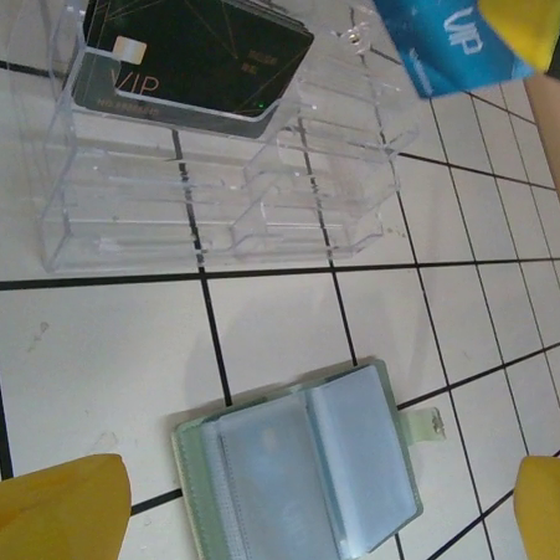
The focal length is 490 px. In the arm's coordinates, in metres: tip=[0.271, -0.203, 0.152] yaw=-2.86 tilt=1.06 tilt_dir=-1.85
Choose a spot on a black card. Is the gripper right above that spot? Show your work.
Black card: at (185, 56)
Where the gripper would land: (68, 485)
Error right in the picture: about -0.010 m, after correcting for the viewing angle (in raw pixels, the point is right of the landing spot)
Error up in the picture: about 0.152 m
Picture right, in the arm's axes = (cos(yaw), sin(yaw)) = (cos(-2.86), sin(-2.86)) = (-0.961, -0.278)
Picture up, in the arm's axes = (-sin(yaw), cos(yaw)) = (0.278, -0.961)
Move = error right * picture right + error up * picture up = -0.010 * (-0.961, -0.278) + 0.152 * (0.278, -0.961) = (0.052, -0.143) m
New position = tip + move = (0.271, -0.203) + (0.052, -0.143) = (0.323, -0.346) m
Distance to move = sqrt(0.052^2 + (-0.143)^2) = 0.152 m
Lined up (within 0.02 m)? 0.152 >= 0.02, so no
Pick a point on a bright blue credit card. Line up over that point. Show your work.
Bright blue credit card: at (465, 51)
Where the gripper would land: (68, 485)
Error right in the picture: about 0.085 m
Error up in the picture: about 0.175 m
Picture right, in the arm's axes = (cos(yaw), sin(yaw)) = (cos(-2.86), sin(-2.86)) = (-0.961, -0.278)
Picture up, in the arm's axes = (-sin(yaw), cos(yaw)) = (0.278, -0.961)
Move = error right * picture right + error up * picture up = 0.085 * (-0.961, -0.278) + 0.175 * (0.278, -0.961) = (-0.033, -0.192) m
New position = tip + move = (0.271, -0.203) + (-0.033, -0.192) = (0.238, -0.395) m
Distance to move = sqrt((-0.033)^2 + (-0.192)^2) = 0.195 m
Lined up already (within 0.02 m)? 0.195 >= 0.02, so no
